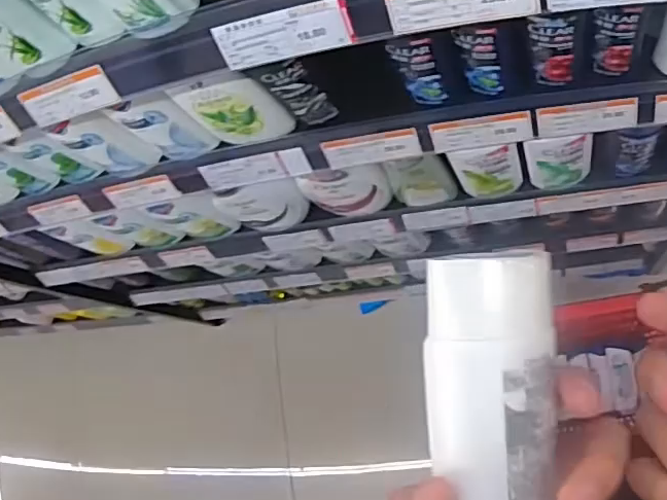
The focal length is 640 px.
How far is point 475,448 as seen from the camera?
0.200m

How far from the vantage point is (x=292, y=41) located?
1.340ft

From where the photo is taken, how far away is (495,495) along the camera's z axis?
19.9 centimetres

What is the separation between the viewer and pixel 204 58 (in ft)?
1.406

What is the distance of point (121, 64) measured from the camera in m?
0.438

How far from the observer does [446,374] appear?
20.3 cm

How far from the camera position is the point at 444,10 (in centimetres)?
37.2

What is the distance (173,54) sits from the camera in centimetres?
42.9

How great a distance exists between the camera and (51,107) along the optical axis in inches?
18.87
